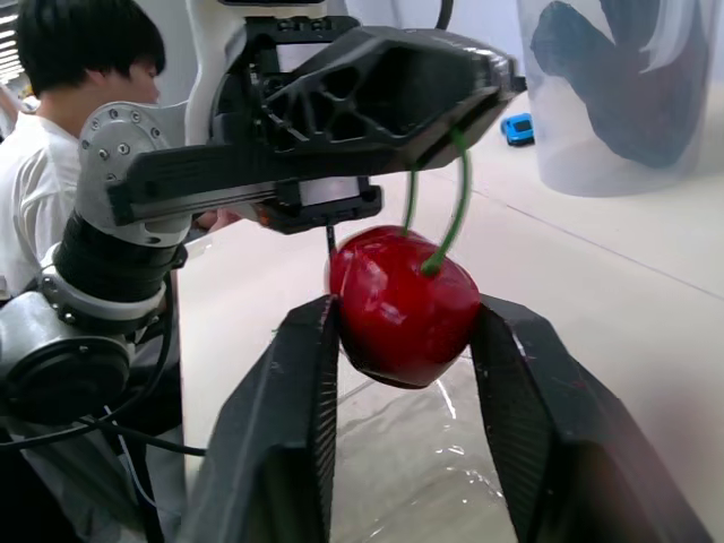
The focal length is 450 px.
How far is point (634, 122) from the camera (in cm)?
40.5
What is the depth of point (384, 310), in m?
0.08
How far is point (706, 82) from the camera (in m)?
0.41
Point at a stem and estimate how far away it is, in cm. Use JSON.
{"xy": [431, 266], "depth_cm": 8.5}
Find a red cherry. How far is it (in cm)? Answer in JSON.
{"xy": [408, 319], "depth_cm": 8.1}
